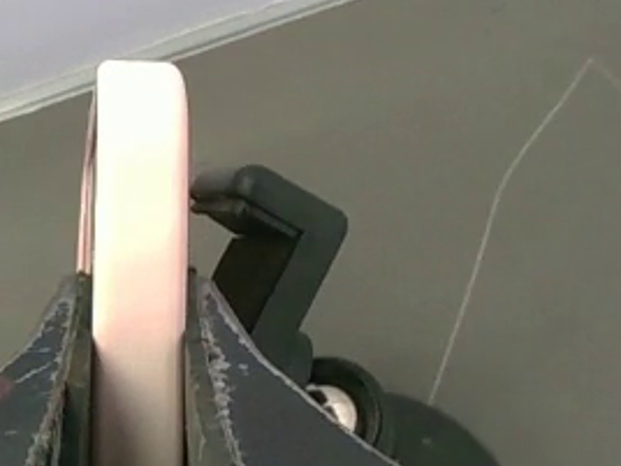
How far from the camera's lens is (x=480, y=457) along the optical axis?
0.348m

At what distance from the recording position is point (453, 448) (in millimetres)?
343

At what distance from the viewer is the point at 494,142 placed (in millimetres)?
451

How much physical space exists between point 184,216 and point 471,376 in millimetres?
294

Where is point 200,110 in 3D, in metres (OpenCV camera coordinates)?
(-0.057, -0.063, 0.459)

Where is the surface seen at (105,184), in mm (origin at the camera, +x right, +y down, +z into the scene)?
(-26, -6, 112)

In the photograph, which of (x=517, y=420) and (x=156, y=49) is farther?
(x=156, y=49)

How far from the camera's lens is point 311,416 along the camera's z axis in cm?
9.3

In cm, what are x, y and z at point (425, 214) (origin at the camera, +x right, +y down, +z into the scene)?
(5.1, -0.9, 43.1)

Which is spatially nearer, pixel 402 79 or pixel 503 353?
pixel 503 353

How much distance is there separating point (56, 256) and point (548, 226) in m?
0.224

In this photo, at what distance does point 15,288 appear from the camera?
407 mm

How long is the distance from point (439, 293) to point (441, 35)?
150mm

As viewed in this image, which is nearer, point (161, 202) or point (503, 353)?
point (161, 202)

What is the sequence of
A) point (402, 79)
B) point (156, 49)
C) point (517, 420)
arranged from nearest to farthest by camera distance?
1. point (517, 420)
2. point (402, 79)
3. point (156, 49)

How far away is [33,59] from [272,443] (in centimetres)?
46.5

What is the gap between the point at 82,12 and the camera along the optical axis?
0.495m

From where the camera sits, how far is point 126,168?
11.3 cm

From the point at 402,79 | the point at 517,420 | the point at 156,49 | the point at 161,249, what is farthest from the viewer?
the point at 156,49

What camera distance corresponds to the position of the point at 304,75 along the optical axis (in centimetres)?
47.1

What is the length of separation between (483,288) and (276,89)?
0.472 ft

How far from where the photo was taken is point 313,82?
0.469 meters

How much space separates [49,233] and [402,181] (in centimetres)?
16.9
